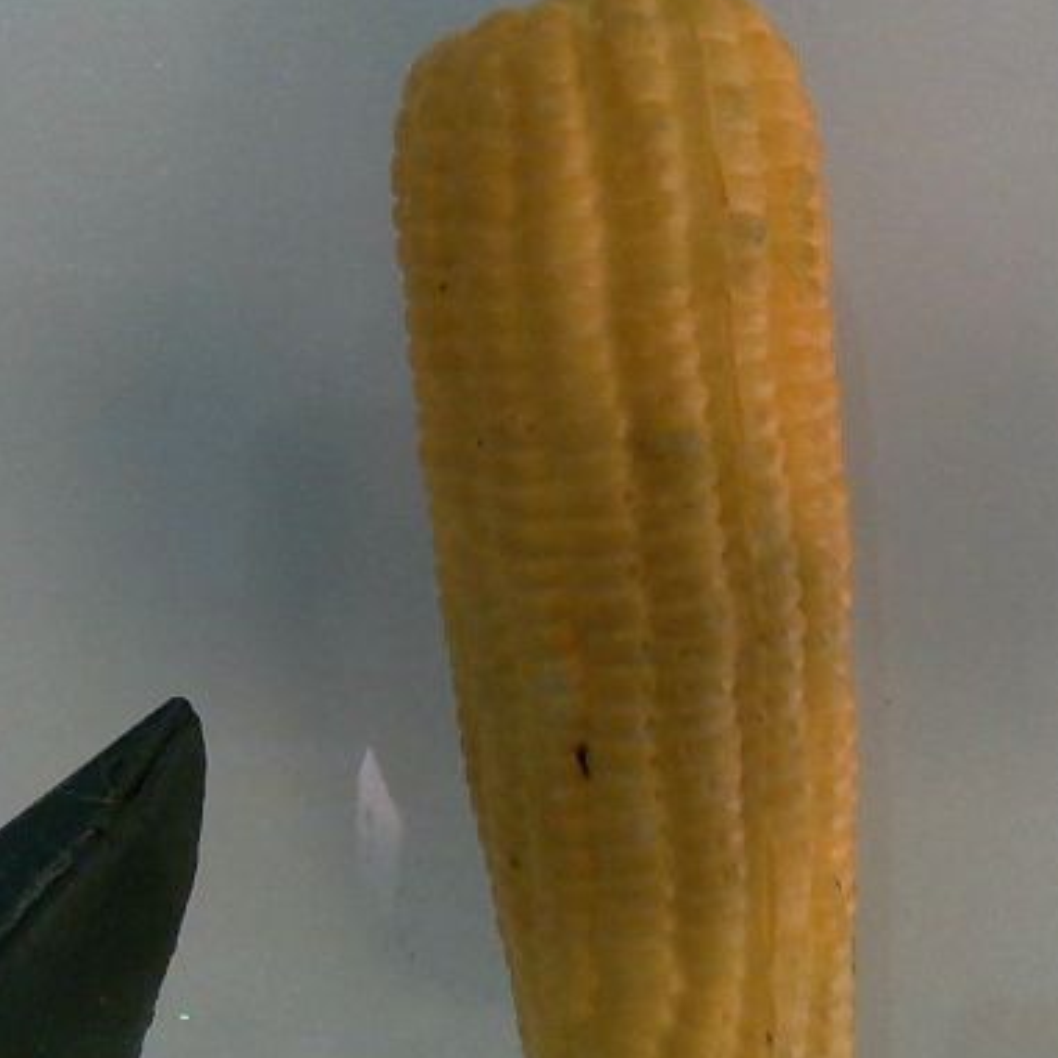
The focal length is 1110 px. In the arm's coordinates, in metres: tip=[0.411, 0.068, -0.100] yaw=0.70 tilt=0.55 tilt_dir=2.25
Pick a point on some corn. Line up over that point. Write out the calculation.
Corn: at (612, 192)
Spot straight below the gripper: (643, 724)
Offset right in the picture ≈ -0.004 m
Offset up in the picture ≈ 0.053 m
Picture right, in the arm's axes = (cos(yaw), sin(yaw)) = (cos(0.70), sin(0.70)) = (0.765, 0.644)
Picture up, in the arm's axes = (-sin(yaw), cos(yaw)) = (-0.644, 0.765)
Move = offset right × picture right + offset up × picture up = -0.004 × (0.765, 0.644) + 0.053 × (-0.644, 0.765) = (-0.037, 0.038) m
New position = tip + move = (0.411, 0.068) + (-0.037, 0.038) = (0.374, 0.106) m
Distance to move = √((-0.037)² + 0.038²) = 0.053 m
Lined up already (within 0.02 m)? 0.053 ≥ 0.02, so no
